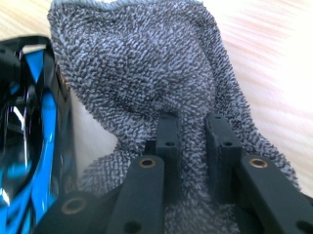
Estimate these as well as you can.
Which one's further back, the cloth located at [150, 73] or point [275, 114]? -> Point [275, 114], by depth.
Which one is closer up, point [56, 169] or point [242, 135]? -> Point [242, 135] is the nearer one.
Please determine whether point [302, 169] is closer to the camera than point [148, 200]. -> No
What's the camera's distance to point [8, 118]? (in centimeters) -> Roughly 13.2cm.
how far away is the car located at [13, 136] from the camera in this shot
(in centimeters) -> That's 12.7cm.
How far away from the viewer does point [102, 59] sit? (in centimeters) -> Close to 8.8cm.
